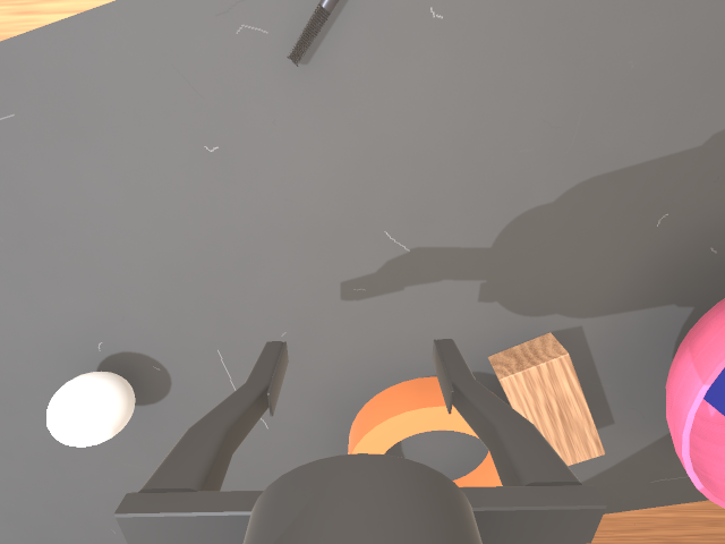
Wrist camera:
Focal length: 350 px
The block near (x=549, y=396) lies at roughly 18.6 cm from the camera.
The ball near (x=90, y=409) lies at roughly 18.2 cm from the camera.
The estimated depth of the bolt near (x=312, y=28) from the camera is 13.8 cm.
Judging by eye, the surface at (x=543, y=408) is 19.0 cm from the camera.
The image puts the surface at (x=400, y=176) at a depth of 16.5 cm.
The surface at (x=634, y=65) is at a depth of 14.5 cm.
